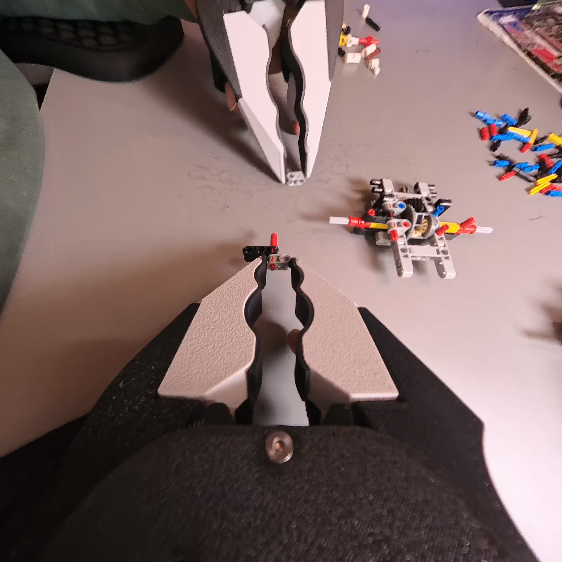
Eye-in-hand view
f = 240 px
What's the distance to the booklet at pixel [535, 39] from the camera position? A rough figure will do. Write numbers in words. Thirty-two centimetres.
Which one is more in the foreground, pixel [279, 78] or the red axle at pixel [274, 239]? The red axle at pixel [274, 239].
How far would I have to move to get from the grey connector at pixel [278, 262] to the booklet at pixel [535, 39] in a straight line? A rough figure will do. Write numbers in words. Fifty centimetres.
